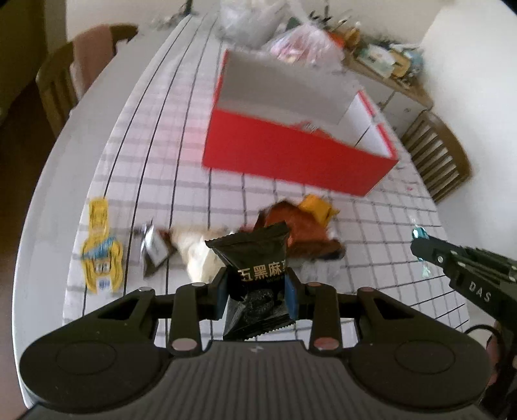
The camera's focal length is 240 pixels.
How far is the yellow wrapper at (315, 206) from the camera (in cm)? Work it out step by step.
Physical size ≈ 5.1 cm
Edge pixels: (304, 197), (331, 219)
Size in the image = √((331 − 304)² + (219 − 197)²) = 35 px
Depth = focal length × physical size / size in the image = 240 × 5.1 / 35 = 35.0 cm
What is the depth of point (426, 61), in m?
0.902
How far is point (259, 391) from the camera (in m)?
0.043
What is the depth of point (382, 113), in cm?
99.4
